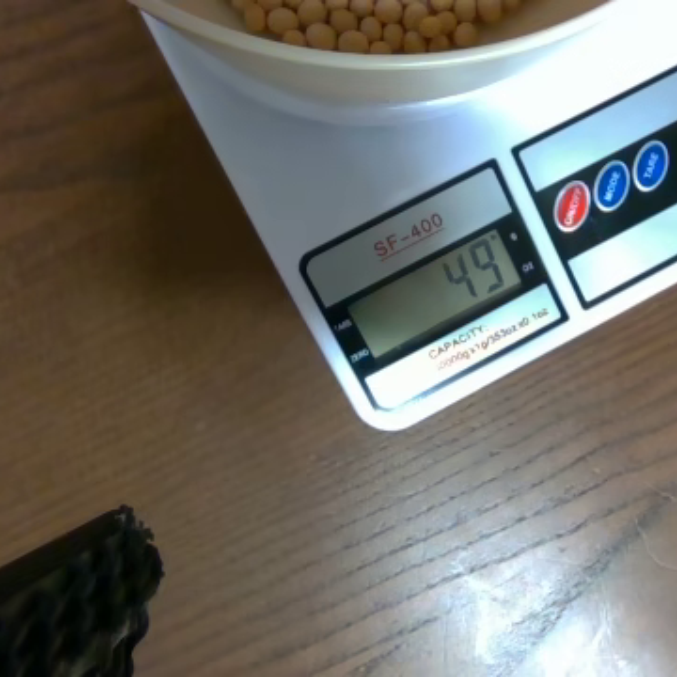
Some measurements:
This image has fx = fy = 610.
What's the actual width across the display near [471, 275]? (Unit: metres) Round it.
Probably around 0.02 metres.
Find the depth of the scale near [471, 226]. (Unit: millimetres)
It's 187 millimetres away.
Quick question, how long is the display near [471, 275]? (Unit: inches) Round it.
It measures roughly 2 inches.
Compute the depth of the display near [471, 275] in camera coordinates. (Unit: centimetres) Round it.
It's about 19 centimetres away.
